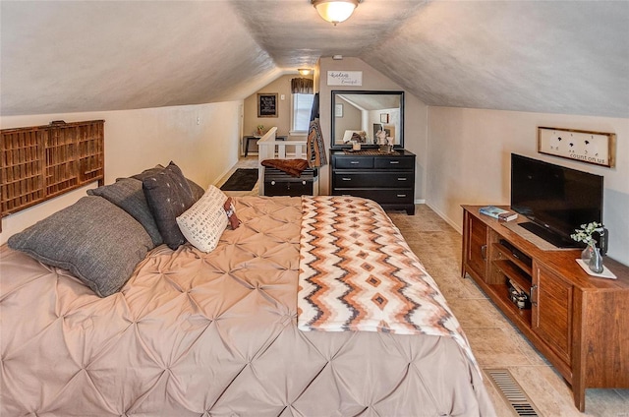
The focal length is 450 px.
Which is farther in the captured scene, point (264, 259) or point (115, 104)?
point (115, 104)

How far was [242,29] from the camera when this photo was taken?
3.48m

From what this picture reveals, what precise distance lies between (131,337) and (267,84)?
29.5 feet

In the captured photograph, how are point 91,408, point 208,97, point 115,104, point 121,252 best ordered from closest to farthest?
point 91,408 < point 121,252 < point 115,104 < point 208,97

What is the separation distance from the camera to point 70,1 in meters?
1.64

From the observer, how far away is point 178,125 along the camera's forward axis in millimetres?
5055

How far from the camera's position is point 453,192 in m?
5.14

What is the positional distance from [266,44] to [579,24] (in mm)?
3222

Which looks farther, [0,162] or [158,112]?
[158,112]

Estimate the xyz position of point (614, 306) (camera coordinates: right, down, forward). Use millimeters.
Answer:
(1371, 447, 2033)

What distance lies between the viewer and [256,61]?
530cm

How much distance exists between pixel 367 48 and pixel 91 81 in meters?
3.14

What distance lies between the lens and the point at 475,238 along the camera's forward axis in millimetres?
3430

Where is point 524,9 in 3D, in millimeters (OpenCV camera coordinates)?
(984, -933, 2088)

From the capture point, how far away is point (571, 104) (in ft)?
8.91

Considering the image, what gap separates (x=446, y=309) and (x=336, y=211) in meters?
1.45

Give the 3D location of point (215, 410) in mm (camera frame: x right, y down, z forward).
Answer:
(-342, 699, 1540)

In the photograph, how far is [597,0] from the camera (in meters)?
1.70

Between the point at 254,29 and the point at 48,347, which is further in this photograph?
the point at 254,29

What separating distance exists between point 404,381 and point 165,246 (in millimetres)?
1439

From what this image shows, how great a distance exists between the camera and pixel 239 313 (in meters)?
1.67

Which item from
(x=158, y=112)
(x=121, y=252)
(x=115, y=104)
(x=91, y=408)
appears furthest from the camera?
(x=158, y=112)

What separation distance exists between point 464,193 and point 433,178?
1.11 m
